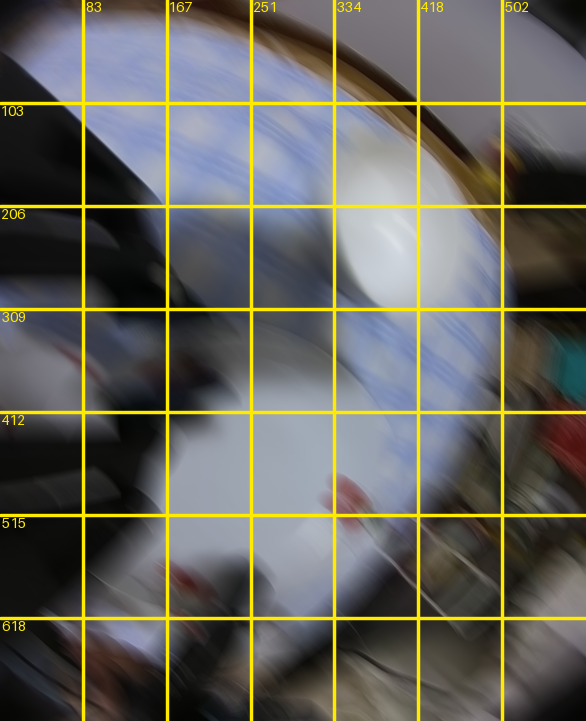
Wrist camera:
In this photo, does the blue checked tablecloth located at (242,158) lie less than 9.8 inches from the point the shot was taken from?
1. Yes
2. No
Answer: 1. Yes
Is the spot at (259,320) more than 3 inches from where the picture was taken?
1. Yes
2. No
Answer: 1. Yes
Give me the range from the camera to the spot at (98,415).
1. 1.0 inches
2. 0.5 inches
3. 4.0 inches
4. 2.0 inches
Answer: 3. 4.0 inches
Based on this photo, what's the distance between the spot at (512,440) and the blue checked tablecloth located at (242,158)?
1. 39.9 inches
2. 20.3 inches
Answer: 1. 39.9 inches
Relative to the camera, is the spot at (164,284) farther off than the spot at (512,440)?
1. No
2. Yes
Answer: 1. No
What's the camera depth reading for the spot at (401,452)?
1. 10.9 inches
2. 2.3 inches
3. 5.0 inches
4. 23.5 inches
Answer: 1. 10.9 inches
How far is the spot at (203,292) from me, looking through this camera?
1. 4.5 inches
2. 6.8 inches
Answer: 2. 6.8 inches
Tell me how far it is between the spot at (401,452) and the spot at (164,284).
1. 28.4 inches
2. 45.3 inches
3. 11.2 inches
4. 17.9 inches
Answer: 3. 11.2 inches
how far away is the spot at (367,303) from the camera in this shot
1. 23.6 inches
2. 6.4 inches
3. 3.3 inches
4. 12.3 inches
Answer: 2. 6.4 inches
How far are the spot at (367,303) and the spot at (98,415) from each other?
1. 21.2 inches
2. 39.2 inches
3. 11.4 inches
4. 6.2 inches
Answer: 4. 6.2 inches
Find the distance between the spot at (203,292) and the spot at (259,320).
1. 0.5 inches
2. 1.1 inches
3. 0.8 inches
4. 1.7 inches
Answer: 4. 1.7 inches
